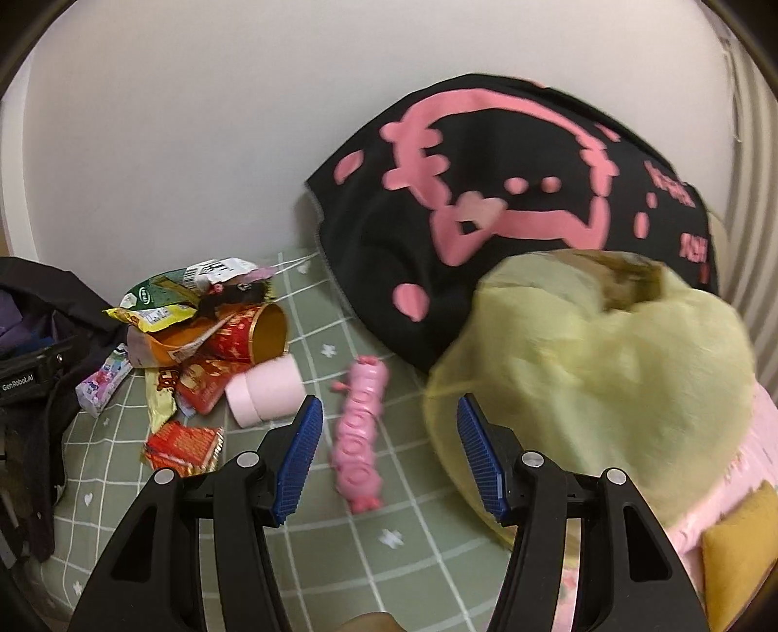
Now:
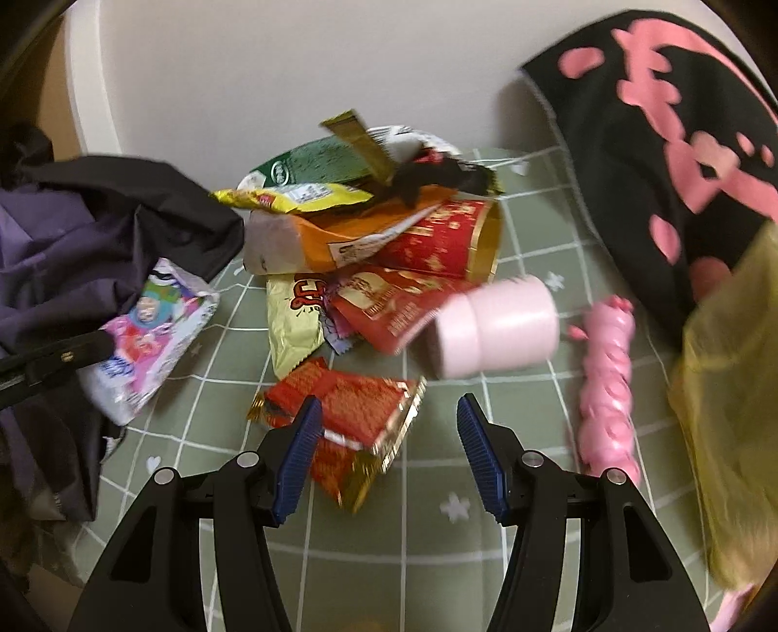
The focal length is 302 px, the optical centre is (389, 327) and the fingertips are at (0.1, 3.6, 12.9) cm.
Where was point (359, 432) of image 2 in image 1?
[192, 458]
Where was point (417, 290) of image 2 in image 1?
[217, 374]
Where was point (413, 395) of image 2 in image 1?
[218, 437]
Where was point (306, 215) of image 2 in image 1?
[155, 334]
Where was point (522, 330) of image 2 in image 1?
[279, 391]
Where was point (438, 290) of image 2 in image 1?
[227, 373]
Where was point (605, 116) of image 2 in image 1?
[365, 211]
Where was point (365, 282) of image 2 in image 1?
[193, 371]
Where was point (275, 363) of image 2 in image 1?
[152, 425]
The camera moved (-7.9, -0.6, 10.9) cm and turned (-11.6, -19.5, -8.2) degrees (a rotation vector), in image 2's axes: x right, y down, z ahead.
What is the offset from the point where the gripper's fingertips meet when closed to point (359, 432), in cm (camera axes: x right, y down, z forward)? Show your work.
In image 1: (192, 458)
Lens distortion: too large to triangulate
Estimated depth: about 13.1 cm
Right of the camera: about -1.3 cm
Down from the camera: about 4.8 cm
From the fingertips = (right, down, depth) - fingertips = (-1.3, 4.8, 13.1) - (0.1, 3.6, 12.9) = (-1.4, 1.2, 0.2) cm
Would the fingertips close on that exact spot? maybe
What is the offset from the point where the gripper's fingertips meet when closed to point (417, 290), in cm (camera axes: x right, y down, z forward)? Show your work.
In image 1: (217, 374)
Lens distortion: too large to triangulate
Estimated depth: about 15.6 cm
Right of the camera = (x - centre x) * depth / focal length = (417 - 389) * 15.6 / 302 = 1.4 cm
Down from the camera = (y - centre y) * depth / focal length = (290 - 327) * 15.6 / 302 = -1.9 cm
From the fingertips = (right, down, depth) - fingertips = (1.4, -1.9, 15.6) - (0.1, 3.6, 12.9) = (1.3, -5.5, 2.7) cm
Would the fingertips close on that exact spot? no
